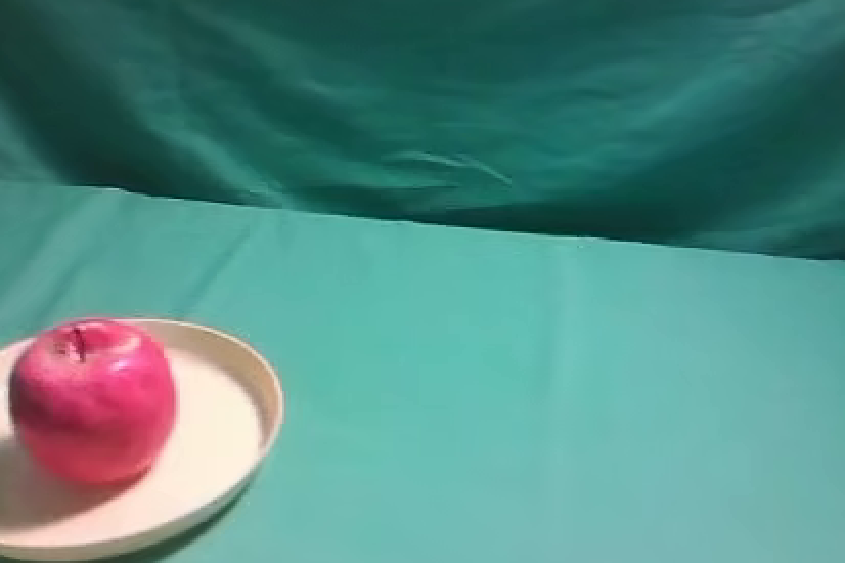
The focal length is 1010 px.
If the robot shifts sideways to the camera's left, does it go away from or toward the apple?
Toward
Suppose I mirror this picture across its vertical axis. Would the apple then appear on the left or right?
Right
